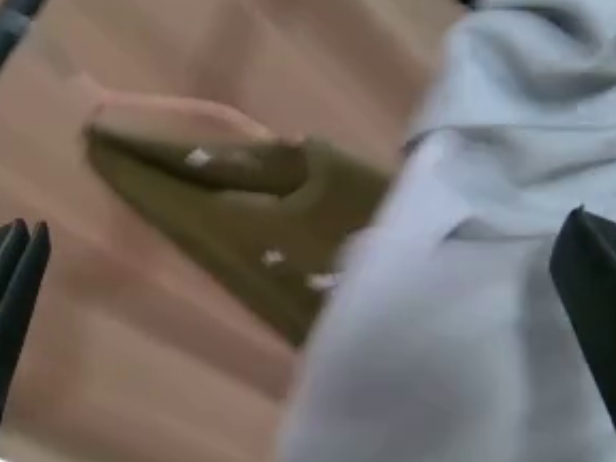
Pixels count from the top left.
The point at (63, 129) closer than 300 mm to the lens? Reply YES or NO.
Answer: NO
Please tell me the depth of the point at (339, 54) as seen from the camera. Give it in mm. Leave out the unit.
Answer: 963
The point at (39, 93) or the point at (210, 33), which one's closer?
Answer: point at (39, 93)
